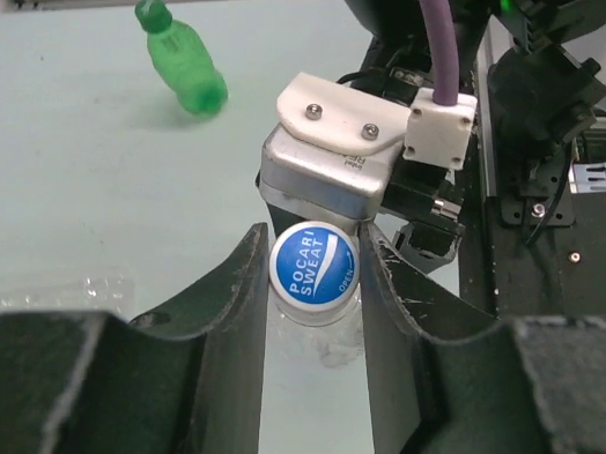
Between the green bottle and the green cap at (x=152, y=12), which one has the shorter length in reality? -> green cap
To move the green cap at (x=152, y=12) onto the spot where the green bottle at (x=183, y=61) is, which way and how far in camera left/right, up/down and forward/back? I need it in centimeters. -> right by 1.3 / down by 3.4 / forward by 5.6
